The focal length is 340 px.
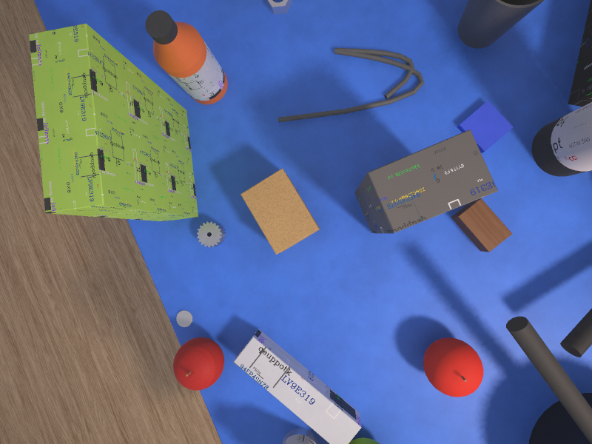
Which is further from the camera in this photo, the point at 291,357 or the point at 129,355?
the point at 129,355

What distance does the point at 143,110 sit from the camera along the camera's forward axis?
1.254 ft

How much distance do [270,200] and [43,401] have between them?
1572mm

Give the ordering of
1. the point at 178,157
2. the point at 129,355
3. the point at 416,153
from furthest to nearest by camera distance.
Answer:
1. the point at 129,355
2. the point at 178,157
3. the point at 416,153

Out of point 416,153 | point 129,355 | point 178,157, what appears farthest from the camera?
point 129,355

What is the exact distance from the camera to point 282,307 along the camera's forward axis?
49.2 cm

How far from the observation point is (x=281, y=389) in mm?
450

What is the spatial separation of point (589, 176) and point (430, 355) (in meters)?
0.321

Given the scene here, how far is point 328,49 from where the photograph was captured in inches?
19.58

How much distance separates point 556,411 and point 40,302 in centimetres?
168.8

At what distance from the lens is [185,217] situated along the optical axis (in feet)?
1.635

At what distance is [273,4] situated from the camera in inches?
19.28

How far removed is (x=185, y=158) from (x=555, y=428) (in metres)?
0.592

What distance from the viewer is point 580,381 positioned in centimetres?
45.1

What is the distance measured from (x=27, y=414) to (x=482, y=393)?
1727mm

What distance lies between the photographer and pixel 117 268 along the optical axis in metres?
1.379

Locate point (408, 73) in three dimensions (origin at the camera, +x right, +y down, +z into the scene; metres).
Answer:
(0.158, -0.207, 0.479)

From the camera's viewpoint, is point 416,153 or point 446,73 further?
point 446,73

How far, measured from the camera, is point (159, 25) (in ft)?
1.197

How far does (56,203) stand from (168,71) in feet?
0.682

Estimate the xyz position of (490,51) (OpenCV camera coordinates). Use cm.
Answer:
(27.0, -23.7, 47.6)

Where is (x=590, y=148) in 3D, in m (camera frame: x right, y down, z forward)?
(0.319, -0.080, 0.372)

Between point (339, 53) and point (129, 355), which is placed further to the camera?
point (129, 355)
